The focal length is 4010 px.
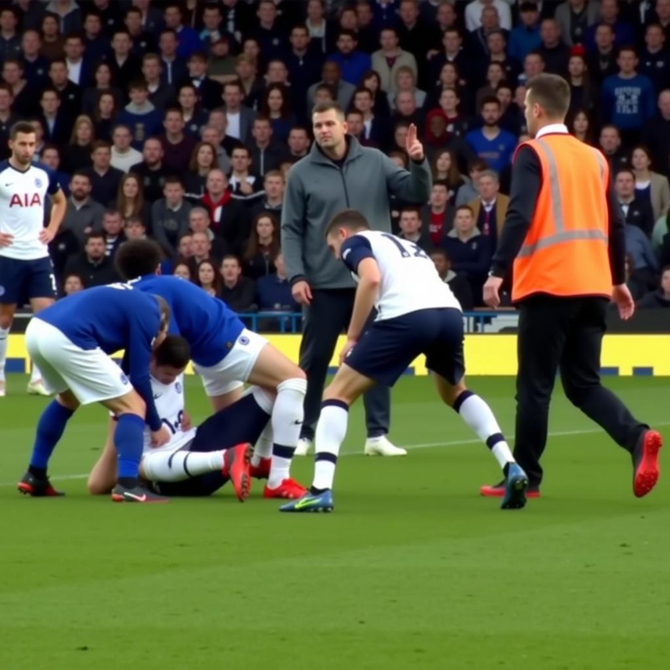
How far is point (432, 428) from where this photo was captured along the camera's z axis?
1188 inches

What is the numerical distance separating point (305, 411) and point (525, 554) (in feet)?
31.2

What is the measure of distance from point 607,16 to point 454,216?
5.62 meters

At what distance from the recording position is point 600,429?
29.7 metres

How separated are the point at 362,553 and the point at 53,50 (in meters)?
37.5

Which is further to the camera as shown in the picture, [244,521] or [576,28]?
[576,28]

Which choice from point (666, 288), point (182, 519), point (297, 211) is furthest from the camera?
point (666, 288)

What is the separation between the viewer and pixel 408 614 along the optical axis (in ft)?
43.5

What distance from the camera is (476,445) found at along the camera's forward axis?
27.3m

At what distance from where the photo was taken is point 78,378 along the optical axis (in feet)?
64.5

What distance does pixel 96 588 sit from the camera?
1443cm

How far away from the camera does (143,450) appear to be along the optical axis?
20312 mm

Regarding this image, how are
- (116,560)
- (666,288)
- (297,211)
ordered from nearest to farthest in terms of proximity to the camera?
1. (116,560)
2. (297,211)
3. (666,288)

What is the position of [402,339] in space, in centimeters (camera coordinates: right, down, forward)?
(32, 2, 1909)

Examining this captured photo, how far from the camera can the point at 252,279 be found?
45094 millimetres

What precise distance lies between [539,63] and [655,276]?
4798 millimetres

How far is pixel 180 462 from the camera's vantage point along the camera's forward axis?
20.2 m

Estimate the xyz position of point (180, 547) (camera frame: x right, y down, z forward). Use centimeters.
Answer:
(-64, 88, 1658)

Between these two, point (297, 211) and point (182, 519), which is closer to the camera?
point (182, 519)

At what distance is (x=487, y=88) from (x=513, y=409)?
14877 millimetres

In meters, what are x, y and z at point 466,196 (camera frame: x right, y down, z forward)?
(1.48, -1.56, 45.28)

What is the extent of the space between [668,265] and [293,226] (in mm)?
17820

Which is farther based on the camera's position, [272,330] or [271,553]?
[272,330]
